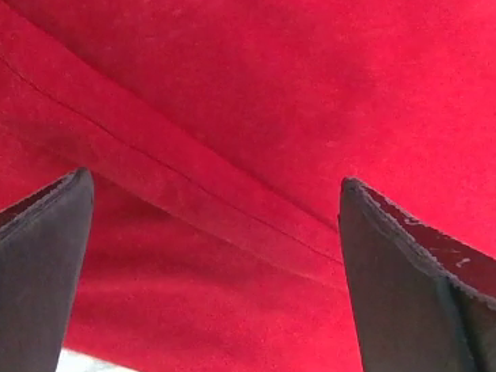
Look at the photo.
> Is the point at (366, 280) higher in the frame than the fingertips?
No.
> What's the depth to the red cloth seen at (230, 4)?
0.185 metres.
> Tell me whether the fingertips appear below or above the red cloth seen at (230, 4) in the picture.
Below.
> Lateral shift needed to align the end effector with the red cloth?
Right by 0.003 metres.
